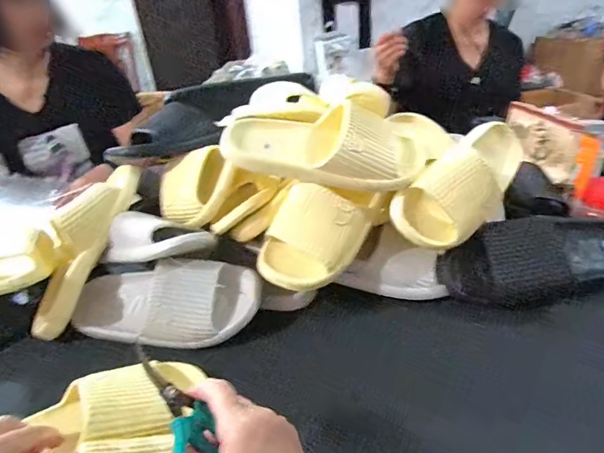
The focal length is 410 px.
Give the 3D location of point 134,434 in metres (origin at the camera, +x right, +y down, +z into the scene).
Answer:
(-0.154, 0.191, 0.377)

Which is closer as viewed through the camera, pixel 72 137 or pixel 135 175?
pixel 135 175

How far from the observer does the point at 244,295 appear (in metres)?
0.53

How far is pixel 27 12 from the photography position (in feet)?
3.12

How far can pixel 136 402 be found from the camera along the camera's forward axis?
0.40 metres

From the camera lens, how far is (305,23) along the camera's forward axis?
8.740 ft

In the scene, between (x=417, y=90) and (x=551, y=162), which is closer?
(x=551, y=162)

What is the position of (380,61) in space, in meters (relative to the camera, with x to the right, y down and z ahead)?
(0.216, -0.451, 1.123)

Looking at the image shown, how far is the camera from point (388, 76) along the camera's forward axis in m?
1.16

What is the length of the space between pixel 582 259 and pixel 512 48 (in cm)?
106.7

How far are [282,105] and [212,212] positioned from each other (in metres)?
0.27

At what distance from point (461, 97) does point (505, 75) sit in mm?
160

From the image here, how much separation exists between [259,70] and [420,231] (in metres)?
2.40

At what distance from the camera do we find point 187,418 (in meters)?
0.32

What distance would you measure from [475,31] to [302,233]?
1127mm

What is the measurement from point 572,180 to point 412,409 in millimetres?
498

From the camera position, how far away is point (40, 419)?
1.414ft

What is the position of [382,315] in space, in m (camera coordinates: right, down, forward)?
(0.114, 0.126, 0.581)

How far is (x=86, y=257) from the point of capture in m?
0.56

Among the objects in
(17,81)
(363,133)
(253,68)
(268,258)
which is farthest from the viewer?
(253,68)

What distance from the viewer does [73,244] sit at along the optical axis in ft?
1.81

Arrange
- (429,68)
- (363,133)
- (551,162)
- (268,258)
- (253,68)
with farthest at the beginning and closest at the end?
(253,68) > (429,68) > (551,162) > (268,258) > (363,133)
